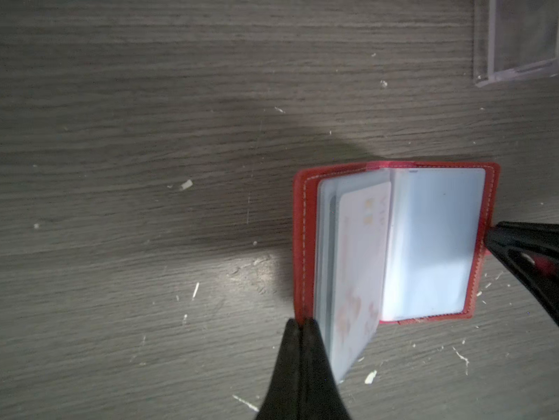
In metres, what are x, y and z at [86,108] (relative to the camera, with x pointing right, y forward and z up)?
(-0.089, 0.114, 0.044)

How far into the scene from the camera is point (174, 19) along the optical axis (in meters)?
0.110

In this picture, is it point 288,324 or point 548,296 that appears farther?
point 548,296

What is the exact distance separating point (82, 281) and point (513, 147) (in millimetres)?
269

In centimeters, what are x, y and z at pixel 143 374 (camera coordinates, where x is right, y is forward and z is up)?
(-7.9, 14.7, -9.0)

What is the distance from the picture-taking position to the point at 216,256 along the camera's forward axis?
137mm

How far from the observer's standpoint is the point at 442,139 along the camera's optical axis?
0.137 m

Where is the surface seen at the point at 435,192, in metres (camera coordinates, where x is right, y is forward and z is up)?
(0.095, 0.135, 0.010)

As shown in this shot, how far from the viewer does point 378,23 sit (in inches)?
4.68

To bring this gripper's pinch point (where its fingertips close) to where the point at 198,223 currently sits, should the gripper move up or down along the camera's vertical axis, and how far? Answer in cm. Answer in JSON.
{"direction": "up", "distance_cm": 4.1}

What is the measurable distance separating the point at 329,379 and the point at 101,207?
12.7 centimetres

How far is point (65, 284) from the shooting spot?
131mm

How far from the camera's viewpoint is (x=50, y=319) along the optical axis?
0.438 ft

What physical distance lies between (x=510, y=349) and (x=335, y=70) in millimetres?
247

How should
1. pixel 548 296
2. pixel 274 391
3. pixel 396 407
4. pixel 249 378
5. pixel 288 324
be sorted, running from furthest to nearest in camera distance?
pixel 396 407
pixel 249 378
pixel 548 296
pixel 288 324
pixel 274 391

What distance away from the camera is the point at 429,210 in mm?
137

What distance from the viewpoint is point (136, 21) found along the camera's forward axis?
109mm

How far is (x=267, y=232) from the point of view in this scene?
0.137 meters

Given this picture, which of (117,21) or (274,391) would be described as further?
(117,21)

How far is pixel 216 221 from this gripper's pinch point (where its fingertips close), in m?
0.070

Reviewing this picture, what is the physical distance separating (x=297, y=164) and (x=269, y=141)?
1.9 centimetres

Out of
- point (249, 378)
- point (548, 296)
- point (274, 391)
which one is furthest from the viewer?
point (249, 378)

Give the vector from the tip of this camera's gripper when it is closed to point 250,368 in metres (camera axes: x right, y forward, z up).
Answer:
(-0.025, 0.061, -0.047)

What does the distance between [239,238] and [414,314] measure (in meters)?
0.126

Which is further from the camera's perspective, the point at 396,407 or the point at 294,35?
the point at 396,407

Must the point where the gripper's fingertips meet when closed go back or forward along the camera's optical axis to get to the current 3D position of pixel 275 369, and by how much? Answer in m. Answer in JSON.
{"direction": "back", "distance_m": 0.025}

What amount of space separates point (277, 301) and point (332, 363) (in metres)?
0.054
